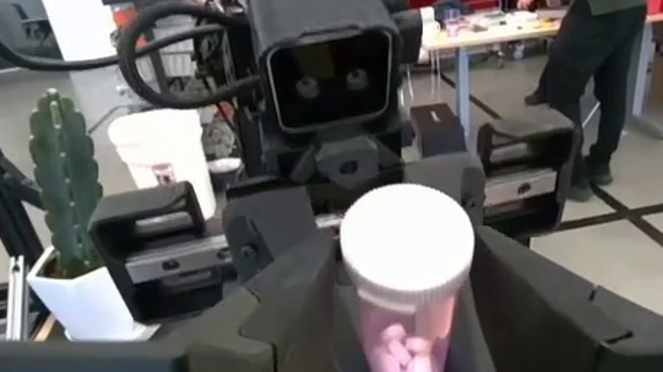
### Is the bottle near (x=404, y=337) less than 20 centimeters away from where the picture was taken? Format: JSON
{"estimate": true}

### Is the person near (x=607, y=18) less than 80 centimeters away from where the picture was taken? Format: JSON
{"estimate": false}

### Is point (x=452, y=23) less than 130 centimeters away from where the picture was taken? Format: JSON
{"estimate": false}

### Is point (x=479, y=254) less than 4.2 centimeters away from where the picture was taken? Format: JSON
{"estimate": false}

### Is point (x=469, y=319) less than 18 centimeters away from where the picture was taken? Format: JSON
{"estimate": true}

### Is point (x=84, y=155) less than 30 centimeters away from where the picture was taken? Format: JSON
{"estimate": false}

